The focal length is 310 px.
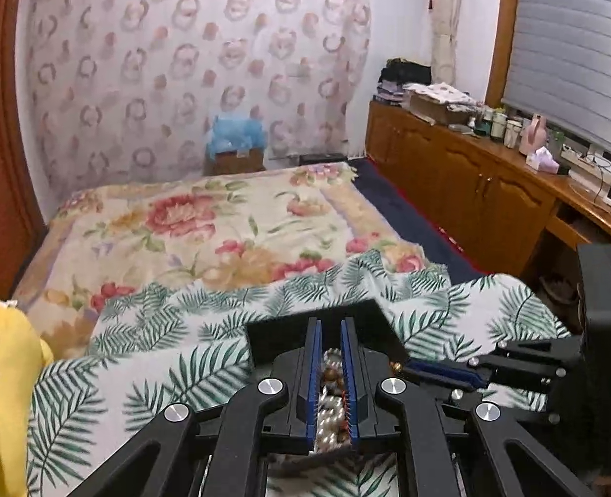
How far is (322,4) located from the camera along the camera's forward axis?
59.08 inches

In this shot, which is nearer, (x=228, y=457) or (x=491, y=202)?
(x=228, y=457)

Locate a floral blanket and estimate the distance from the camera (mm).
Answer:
[193, 231], 960 mm

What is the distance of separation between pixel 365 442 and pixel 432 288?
0.750 meters

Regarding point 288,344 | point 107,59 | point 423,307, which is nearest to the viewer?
point 288,344

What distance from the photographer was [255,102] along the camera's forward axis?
1810 millimetres

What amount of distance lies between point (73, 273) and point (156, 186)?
0.591 meters

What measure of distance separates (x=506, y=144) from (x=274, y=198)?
4.264ft

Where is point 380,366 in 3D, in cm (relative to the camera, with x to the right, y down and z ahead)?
(2.3, 3.7, 8.9)

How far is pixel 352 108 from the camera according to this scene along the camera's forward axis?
2.037 metres

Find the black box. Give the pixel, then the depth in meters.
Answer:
(377,310), 0.279 meters

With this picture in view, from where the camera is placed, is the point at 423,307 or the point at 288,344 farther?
the point at 423,307

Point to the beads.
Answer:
(332,389)

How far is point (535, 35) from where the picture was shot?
1059 millimetres

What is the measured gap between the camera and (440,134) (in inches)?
58.85

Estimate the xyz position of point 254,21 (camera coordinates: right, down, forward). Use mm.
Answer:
(-348, -1394, 1480)

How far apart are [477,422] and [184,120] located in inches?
79.65

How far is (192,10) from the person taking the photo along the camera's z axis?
4.272 ft

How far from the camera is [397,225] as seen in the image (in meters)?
1.046

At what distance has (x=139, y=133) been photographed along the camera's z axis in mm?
1624
